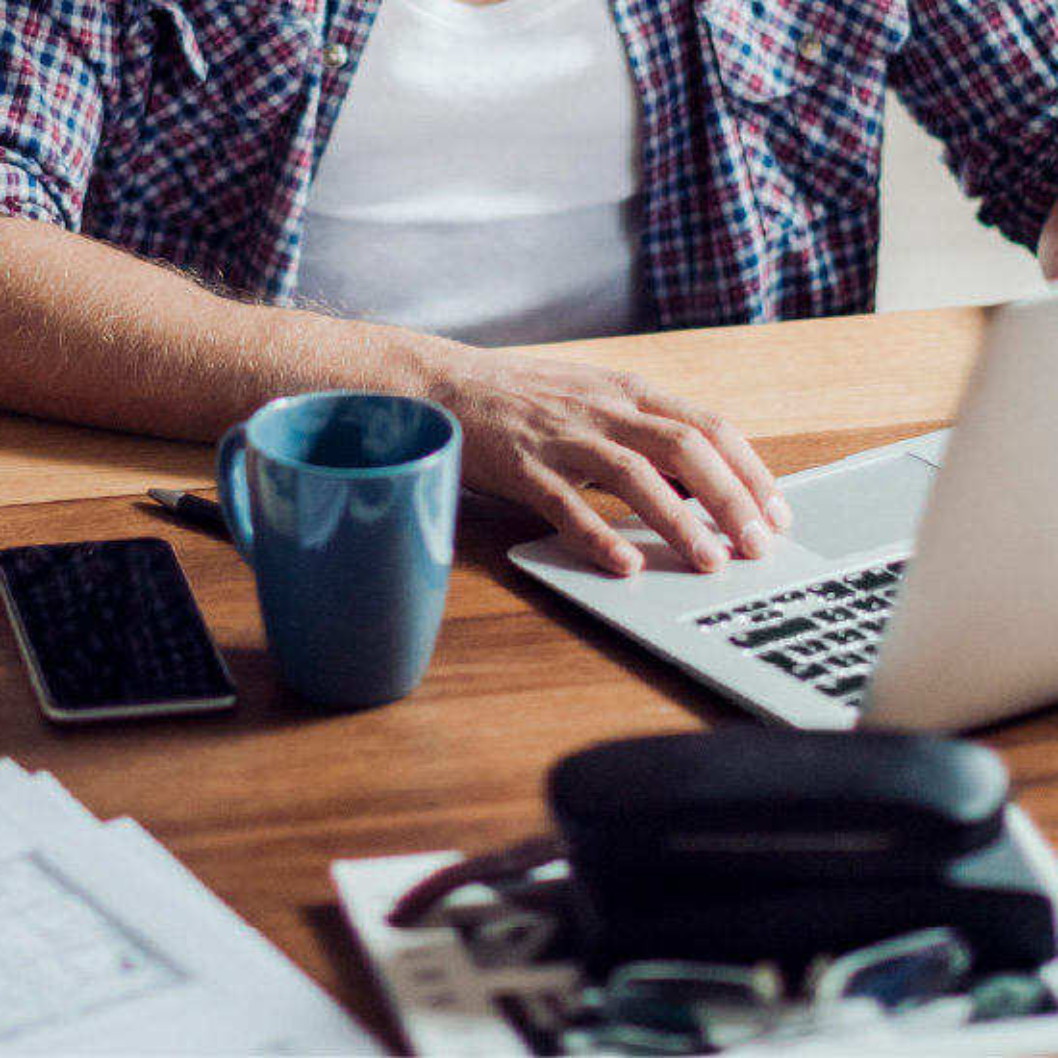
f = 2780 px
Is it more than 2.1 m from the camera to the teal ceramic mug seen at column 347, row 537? Nope
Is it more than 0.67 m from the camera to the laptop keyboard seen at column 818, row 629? Yep
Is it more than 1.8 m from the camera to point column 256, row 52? Nope
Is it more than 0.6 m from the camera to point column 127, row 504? Yep
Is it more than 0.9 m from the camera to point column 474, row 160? Yep
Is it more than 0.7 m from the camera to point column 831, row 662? Yep
